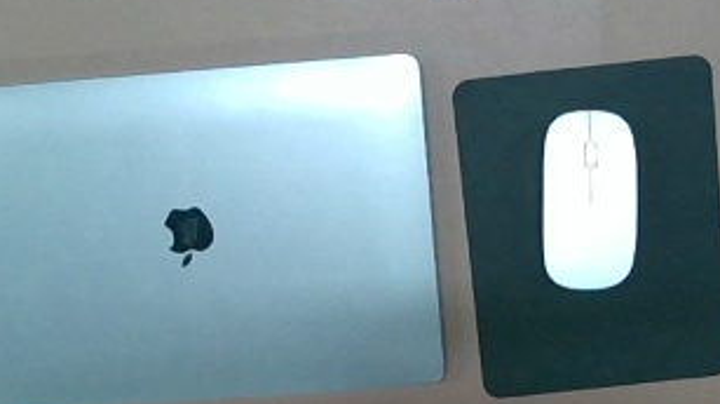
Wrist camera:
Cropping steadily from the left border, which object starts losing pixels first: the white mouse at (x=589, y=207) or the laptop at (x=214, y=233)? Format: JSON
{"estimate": "the laptop"}
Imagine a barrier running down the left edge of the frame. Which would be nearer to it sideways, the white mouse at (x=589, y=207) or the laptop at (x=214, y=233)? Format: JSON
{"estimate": "the laptop"}
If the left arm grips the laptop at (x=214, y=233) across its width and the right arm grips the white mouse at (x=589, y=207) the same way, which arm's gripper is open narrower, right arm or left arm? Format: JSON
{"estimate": "right arm"}
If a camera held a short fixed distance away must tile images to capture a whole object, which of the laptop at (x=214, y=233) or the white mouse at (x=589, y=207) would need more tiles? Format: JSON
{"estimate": "the laptop"}
